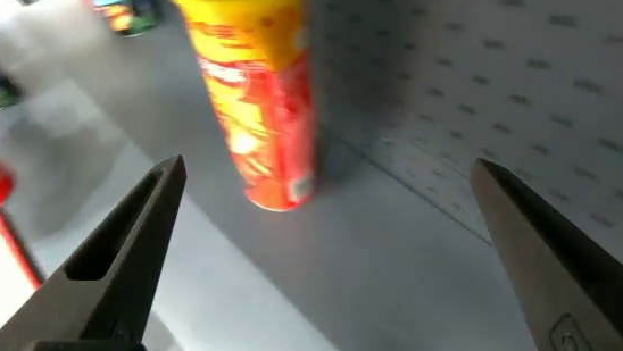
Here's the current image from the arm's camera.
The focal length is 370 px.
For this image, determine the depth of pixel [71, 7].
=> Roughly 59.6 cm.
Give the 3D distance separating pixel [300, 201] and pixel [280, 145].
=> Roughly 9.5 cm.
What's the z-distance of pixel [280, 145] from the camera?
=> Roughly 26.9 cm.
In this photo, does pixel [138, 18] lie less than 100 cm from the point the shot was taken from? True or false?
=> True.
